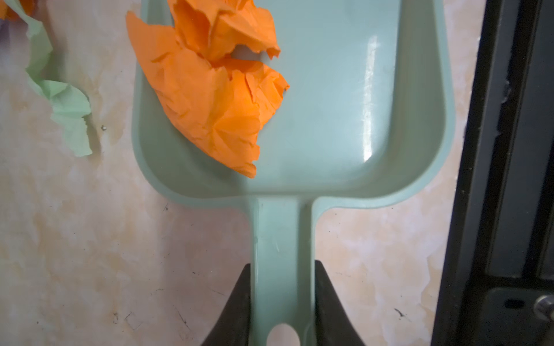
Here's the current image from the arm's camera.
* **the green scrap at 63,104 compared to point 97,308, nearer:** The green scrap at 63,104
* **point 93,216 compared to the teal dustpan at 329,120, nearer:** The teal dustpan at 329,120
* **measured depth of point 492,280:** 4.9 inches
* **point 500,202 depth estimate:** 4.6 inches
